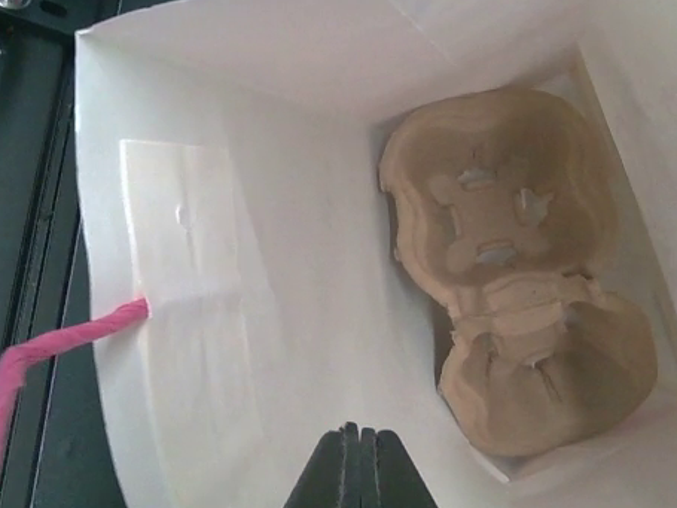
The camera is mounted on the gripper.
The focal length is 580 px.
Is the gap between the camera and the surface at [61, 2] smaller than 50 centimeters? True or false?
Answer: True
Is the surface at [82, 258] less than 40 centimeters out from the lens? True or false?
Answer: True
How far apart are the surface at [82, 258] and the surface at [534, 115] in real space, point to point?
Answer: 21.7 centimeters
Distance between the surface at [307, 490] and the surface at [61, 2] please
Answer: 26.5 centimeters
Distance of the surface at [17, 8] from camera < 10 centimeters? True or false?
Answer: False
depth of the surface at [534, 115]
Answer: 27.9 centimeters
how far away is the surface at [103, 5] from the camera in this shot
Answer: 27.2 centimeters
